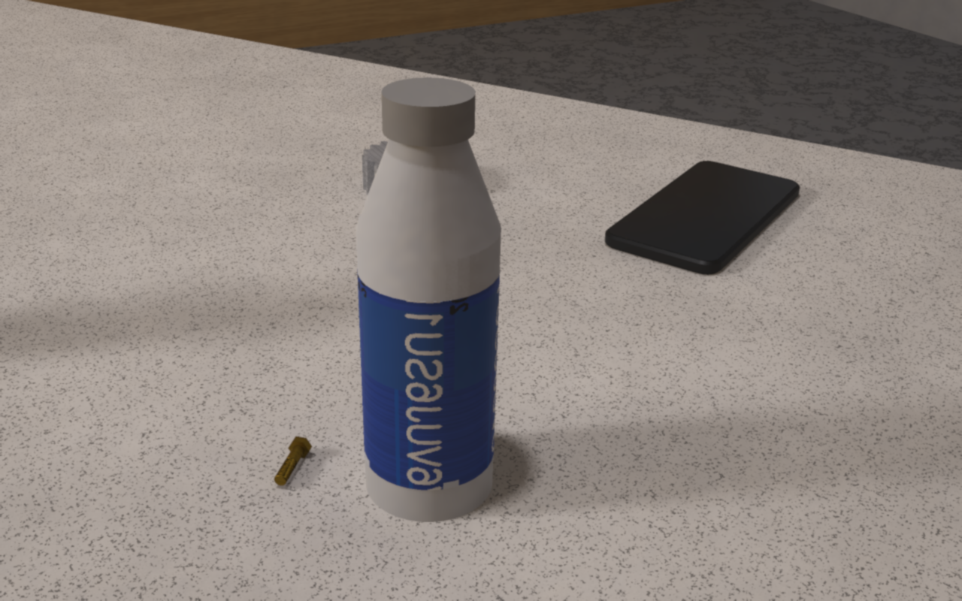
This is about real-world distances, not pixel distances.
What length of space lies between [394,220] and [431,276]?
0.071ft

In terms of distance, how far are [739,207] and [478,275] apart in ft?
1.065

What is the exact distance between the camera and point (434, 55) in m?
3.505

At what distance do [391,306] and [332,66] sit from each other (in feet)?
1.920

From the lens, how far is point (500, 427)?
0.445m

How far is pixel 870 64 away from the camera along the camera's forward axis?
3533 millimetres

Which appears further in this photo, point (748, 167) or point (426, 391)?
point (748, 167)

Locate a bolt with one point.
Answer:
[292, 459]

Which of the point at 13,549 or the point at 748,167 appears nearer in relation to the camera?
the point at 13,549

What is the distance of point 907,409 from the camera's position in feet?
1.521

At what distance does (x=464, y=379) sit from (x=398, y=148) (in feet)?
0.274

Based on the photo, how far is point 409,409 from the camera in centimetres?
36.8

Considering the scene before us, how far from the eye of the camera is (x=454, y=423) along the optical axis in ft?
1.222

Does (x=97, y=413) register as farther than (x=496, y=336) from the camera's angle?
Yes

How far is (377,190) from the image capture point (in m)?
0.345

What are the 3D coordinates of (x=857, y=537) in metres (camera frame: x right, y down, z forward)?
(0.138, 0.087, 0.389)

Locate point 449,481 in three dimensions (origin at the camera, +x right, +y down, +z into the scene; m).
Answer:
(-0.012, 0.066, 0.384)

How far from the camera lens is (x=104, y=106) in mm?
791
